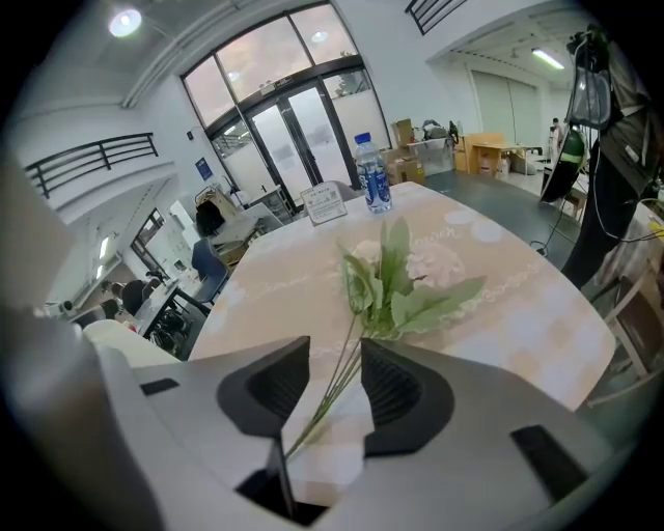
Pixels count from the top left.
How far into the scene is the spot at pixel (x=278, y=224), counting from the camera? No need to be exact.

roughly 3095 mm

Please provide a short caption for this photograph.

Gripper reaching for leafy flower stems

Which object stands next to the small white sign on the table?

A plastic bottle with a blue cap stands next to the sign.

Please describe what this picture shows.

The picture shows a gripper positioned at the stems of a leafy artificial-looking flower over a cloth-covered table, in a spacious white-walled room with glass doors, desks and chairs.

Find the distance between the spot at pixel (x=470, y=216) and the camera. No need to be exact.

roughly 273 mm

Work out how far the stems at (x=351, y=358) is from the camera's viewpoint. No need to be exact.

roughly 165 mm

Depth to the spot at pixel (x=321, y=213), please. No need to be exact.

roughly 493 mm

